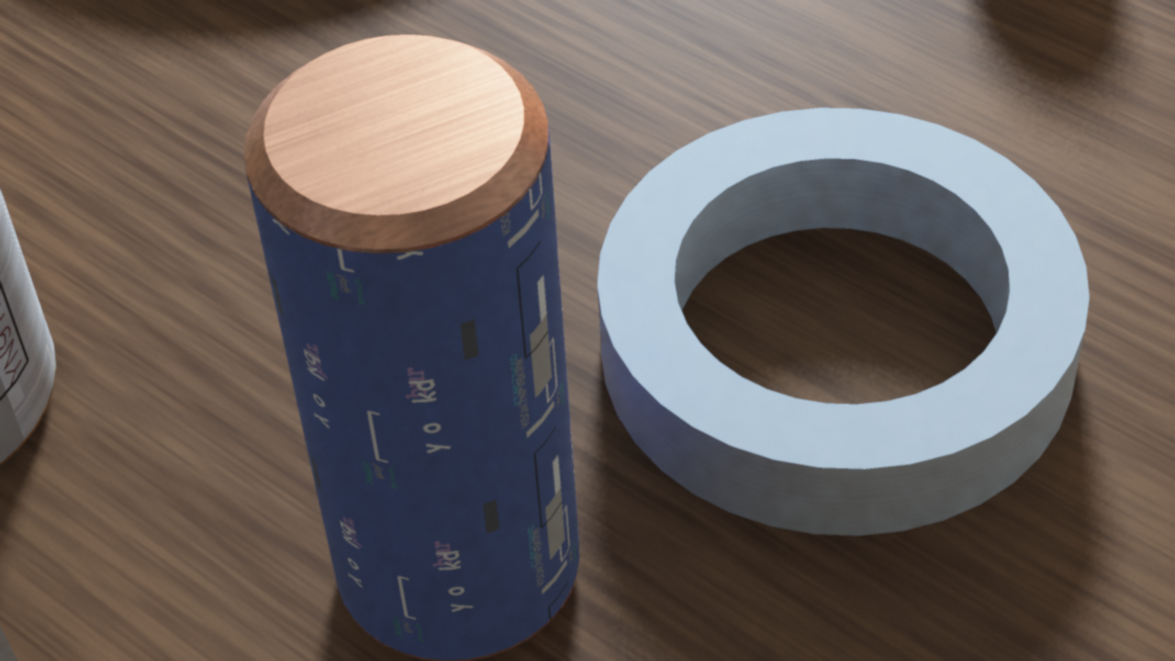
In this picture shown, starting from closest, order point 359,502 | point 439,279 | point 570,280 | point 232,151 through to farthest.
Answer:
1. point 439,279
2. point 359,502
3. point 570,280
4. point 232,151

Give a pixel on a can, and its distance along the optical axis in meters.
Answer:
[424,336], 0.378 meters

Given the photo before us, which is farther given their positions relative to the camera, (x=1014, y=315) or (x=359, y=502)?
(x=1014, y=315)

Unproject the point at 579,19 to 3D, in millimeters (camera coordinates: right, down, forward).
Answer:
(-2, -85, 595)

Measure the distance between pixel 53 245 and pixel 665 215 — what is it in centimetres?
15.6

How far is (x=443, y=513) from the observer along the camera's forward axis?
16.40 inches

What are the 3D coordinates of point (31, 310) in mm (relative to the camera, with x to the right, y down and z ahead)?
(-126, -4, 494)

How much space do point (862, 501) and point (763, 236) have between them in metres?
0.092

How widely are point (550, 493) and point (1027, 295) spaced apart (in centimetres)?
12.8

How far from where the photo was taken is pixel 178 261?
1.774 feet

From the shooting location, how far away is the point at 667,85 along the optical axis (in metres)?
0.576

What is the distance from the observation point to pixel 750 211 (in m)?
0.528

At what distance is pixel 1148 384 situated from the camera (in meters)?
0.503

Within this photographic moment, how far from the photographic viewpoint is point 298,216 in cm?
36.5

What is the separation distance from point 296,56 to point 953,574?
0.235 meters

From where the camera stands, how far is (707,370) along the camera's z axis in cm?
47.9

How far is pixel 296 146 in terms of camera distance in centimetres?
37.2

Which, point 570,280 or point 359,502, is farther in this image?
point 570,280
